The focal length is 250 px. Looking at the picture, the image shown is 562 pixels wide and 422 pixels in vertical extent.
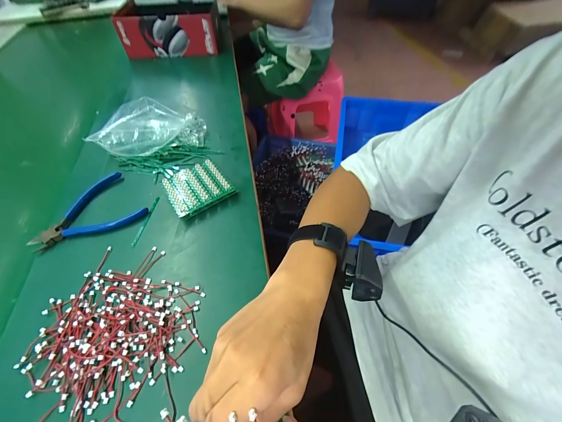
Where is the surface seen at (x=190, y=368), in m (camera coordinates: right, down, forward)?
(-0.092, 0.159, 0.255)

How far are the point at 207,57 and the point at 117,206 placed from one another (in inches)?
21.84

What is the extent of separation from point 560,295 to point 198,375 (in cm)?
31.9

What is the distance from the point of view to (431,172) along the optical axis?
27.1 cm

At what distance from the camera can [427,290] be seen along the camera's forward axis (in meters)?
0.290

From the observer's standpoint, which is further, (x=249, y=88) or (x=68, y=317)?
(x=249, y=88)

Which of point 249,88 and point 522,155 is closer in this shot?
point 522,155

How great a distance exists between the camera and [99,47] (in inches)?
43.14

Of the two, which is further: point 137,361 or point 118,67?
point 118,67

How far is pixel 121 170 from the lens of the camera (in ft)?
1.395

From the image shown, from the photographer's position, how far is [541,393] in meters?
0.205

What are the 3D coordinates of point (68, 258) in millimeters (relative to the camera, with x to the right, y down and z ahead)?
(-275, 62, 326)

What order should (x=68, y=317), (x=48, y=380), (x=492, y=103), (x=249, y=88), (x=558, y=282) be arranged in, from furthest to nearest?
(x=249, y=88) > (x=68, y=317) > (x=48, y=380) > (x=492, y=103) > (x=558, y=282)

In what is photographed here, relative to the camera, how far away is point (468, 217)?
24.4 cm

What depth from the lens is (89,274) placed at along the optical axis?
12.27 inches

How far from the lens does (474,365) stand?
0.832ft

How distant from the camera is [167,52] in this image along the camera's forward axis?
0.695m

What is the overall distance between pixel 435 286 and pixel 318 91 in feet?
3.586

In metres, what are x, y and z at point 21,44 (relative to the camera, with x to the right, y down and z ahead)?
(-1.079, -0.691, 1.047)

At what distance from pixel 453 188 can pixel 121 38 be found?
2.757 ft

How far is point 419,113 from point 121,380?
1168 millimetres

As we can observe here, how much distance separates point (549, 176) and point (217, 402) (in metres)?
0.296

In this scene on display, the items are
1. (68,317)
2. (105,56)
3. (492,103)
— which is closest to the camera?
(492,103)
